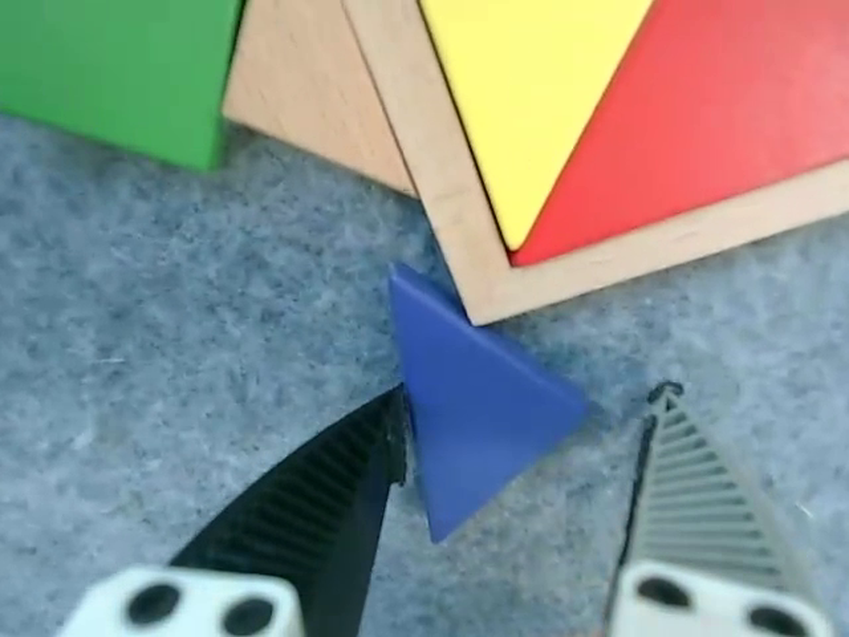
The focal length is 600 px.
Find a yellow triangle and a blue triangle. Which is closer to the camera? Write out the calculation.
Yellow triangle: pixel (528, 65), depth ~ 8.7 cm
Blue triangle: pixel (491, 412), depth ~ 11.8 cm
Compare the depths: 8.7 < 11.8
Closer: yellow triangle
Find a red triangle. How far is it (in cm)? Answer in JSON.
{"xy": [723, 105], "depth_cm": 8.9}
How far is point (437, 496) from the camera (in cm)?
12.9
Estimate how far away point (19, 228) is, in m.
0.113
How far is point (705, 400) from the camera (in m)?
0.123
